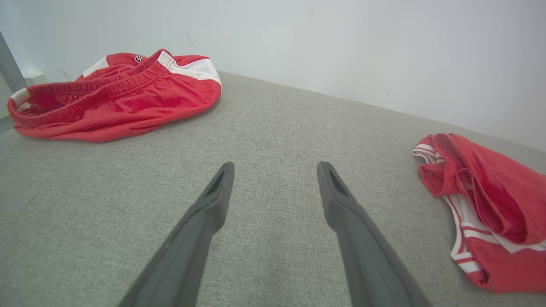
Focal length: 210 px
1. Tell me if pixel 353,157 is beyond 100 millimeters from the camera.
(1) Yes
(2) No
1
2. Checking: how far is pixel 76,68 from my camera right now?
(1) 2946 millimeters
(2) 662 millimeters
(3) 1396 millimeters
2
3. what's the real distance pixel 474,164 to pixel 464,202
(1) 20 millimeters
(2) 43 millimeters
2
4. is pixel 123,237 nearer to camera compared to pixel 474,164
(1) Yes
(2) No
1
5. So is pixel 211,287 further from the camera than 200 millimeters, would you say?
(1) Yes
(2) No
2
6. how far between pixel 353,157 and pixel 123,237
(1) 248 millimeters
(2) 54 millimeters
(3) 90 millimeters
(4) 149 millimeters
1
